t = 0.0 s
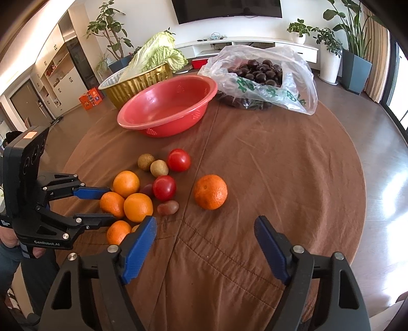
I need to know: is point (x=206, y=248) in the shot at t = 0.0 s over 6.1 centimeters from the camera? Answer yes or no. yes
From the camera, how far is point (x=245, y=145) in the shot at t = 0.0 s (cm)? 22.0 centimeters
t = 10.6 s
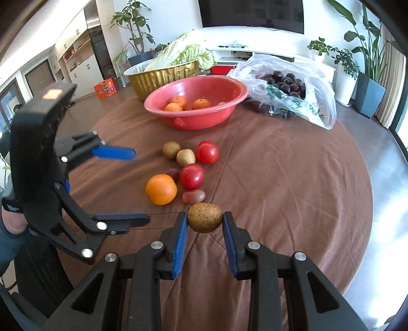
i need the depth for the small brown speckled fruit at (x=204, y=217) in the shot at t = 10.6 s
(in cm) 11.1 centimeters
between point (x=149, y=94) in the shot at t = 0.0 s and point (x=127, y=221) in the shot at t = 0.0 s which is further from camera point (x=149, y=94) in the shot at t = 0.0 s
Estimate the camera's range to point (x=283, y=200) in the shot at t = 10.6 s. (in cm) 16.7 centimeters
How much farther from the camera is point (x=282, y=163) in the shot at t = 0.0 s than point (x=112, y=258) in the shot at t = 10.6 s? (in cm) 13.0 centimeters
